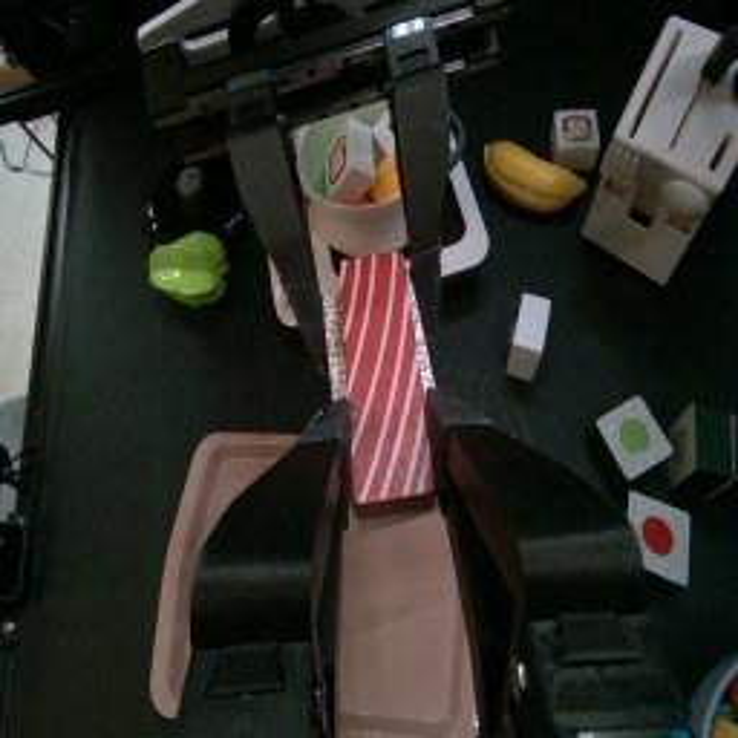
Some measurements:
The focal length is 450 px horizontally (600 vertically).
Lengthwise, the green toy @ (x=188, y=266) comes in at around 0.07 m.
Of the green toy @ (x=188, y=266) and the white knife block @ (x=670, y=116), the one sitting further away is the green toy.
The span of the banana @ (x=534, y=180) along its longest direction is 0.09 m.
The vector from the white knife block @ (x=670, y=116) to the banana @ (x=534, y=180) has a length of 0.13 m.
